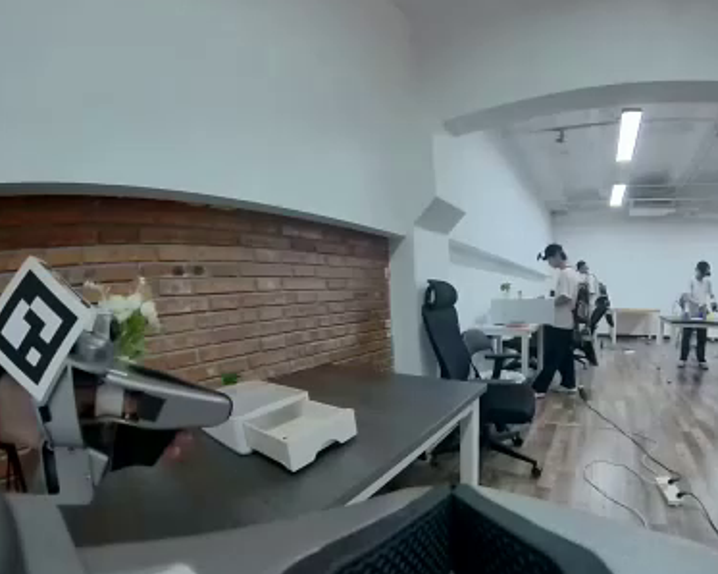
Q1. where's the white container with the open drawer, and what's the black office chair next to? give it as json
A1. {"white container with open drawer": "on the dark table", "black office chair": "next to the dark table"}

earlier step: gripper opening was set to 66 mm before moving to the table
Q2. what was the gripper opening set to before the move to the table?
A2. the gripper opening was set to 66 mm.

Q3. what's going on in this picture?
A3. it's a wide view of an office-like room with a dark table by a brick wall, part of a gripper with a black-and-white marker on the left, and a few people standing at desks in the background.

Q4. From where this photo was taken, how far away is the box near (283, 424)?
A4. 25.9 inches

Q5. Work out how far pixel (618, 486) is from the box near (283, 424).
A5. 65.3 inches

